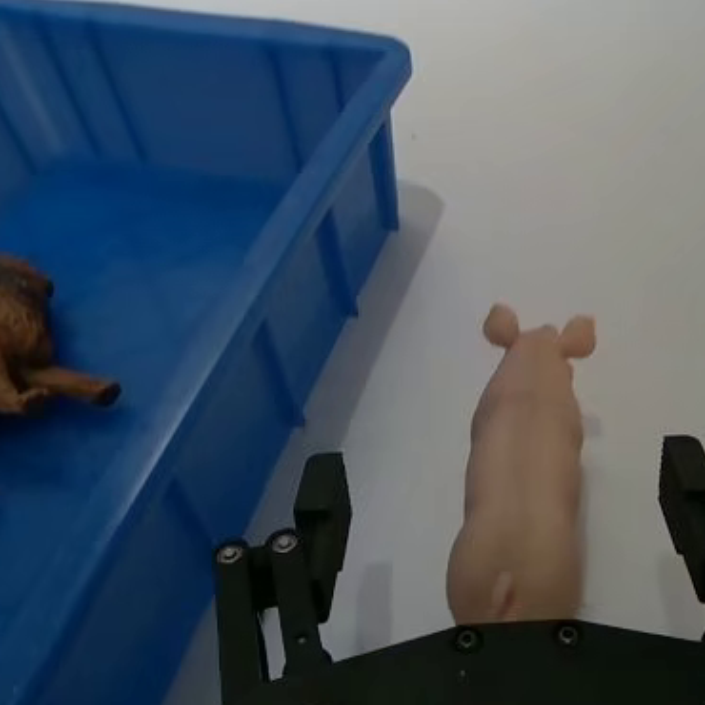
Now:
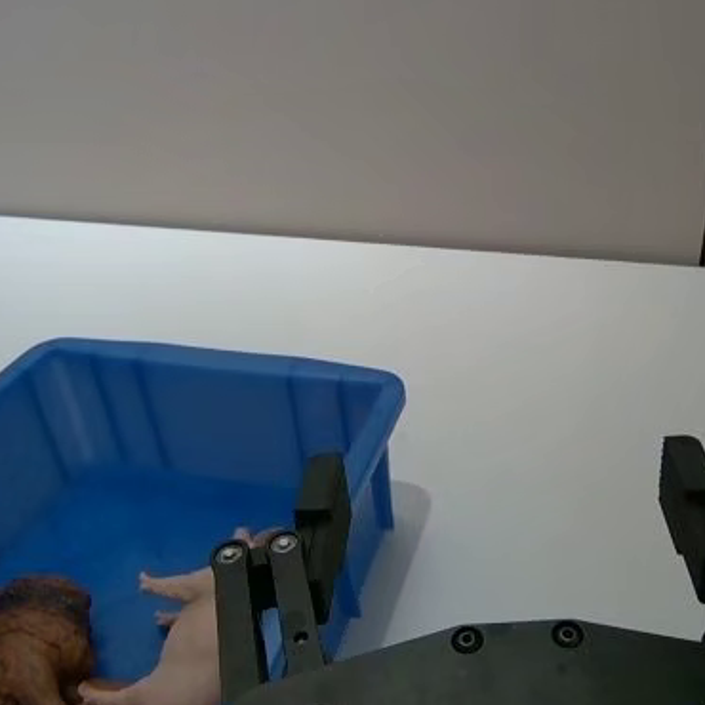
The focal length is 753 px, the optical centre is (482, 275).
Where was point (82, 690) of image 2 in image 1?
[37, 376]
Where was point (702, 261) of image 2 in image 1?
out of view
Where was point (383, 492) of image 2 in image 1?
[385, 186]
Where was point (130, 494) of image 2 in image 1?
[103, 188]
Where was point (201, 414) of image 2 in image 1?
[172, 93]
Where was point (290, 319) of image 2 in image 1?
[288, 16]
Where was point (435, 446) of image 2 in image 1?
[450, 151]
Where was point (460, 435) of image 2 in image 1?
[479, 141]
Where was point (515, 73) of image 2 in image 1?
out of view
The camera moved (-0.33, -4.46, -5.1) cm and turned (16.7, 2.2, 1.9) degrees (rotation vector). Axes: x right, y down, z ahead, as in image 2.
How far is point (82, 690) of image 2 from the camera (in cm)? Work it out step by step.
Match in image 1: (37, 376)
Lens distortion: small
With the camera's turn undone = (37, 376) rotated by (-16.7, -2.2, -1.9) degrees = (-39, 639)
Parallax in x = -39 - 82 = -121 px
Pixels from centre = -39 - 482 = -521 px
Depth = (focal length * move right - pixels from centre * move ahead) / parallax = (753 * (-0.33) - (-521) * (-5.1)) / (-121) = (-248.49 - 2657.1) / (-121) = -2905.59 / (-121) = 24.0 cm
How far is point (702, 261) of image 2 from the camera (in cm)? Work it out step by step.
Match in image 1: out of view, so can't triangulate
Estimated depth: about 56.3 cm
